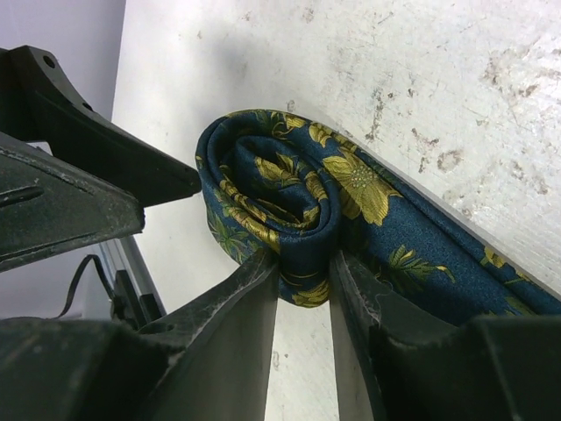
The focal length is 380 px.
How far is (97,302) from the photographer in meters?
0.539

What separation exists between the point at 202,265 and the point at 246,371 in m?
0.227

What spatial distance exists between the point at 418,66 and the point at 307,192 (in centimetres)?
6.5

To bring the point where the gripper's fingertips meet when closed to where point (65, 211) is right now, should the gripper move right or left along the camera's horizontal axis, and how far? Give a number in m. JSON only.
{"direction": "left", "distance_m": 0.086}

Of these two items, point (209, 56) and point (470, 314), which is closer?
point (470, 314)

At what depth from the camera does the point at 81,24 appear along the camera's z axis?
1.567 feet

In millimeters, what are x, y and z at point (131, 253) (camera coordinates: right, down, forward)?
(-183, 52, 483)

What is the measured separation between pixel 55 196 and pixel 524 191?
159 mm

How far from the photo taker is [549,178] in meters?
0.106

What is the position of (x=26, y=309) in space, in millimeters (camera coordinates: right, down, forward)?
(-407, 159, 640)

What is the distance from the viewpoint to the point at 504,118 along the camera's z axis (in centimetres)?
11.6

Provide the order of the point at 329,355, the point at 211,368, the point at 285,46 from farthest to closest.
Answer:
the point at 285,46 → the point at 329,355 → the point at 211,368

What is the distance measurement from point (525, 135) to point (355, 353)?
87 mm

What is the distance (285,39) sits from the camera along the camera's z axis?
0.687ft

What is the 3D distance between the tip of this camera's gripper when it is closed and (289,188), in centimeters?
3.1

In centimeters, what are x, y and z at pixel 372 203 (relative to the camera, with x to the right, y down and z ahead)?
(3.7, -0.3, 14.9)

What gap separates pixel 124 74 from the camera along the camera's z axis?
468mm

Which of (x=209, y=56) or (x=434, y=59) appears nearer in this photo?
(x=434, y=59)

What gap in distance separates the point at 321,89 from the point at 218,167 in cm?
6.5

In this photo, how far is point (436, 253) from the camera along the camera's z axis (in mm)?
129

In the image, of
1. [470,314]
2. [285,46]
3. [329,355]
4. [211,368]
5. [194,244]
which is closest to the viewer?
[211,368]

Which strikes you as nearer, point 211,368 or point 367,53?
point 211,368

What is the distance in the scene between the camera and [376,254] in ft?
0.482

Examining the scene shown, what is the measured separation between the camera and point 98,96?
0.532 m

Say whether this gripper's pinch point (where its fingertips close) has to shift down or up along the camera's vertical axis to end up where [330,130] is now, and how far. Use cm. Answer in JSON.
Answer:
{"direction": "up", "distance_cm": 5.5}

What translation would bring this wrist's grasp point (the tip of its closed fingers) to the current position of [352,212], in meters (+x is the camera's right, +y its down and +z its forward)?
(0.021, -0.017, 0.006)

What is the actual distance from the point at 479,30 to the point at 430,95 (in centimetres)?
2.6
